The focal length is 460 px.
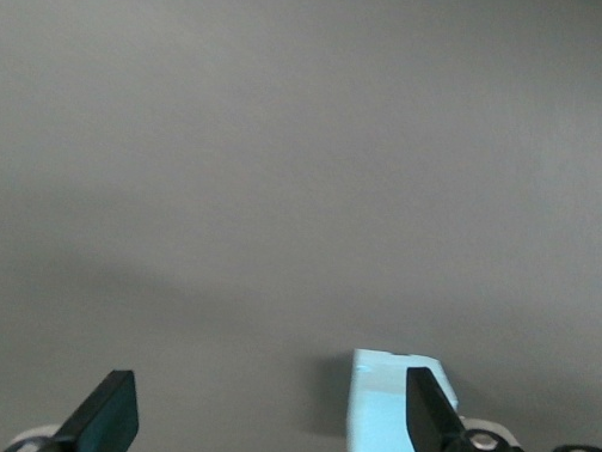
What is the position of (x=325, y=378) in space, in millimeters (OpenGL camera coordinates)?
(18, -113, -343)

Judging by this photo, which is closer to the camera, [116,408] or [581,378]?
[116,408]

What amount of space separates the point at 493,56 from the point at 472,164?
7.2cm

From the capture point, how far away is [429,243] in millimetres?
325

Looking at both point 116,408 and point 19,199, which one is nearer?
point 116,408

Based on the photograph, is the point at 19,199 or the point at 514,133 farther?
the point at 19,199

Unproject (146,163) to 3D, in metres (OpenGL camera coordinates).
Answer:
(-0.111, 0.045, -0.331)

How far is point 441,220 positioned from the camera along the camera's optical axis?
1.058ft

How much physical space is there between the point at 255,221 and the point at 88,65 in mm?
161

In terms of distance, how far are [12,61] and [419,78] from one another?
288mm

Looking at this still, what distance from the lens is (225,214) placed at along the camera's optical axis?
332 mm

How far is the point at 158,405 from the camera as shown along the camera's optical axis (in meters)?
0.35

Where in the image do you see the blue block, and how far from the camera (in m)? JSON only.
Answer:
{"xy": [388, 422], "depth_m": 0.285}

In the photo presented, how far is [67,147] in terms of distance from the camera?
0.33 meters

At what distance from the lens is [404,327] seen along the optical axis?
334 mm

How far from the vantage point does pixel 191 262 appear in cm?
33.9

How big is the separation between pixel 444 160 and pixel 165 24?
8.45 inches

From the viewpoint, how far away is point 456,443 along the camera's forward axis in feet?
0.35
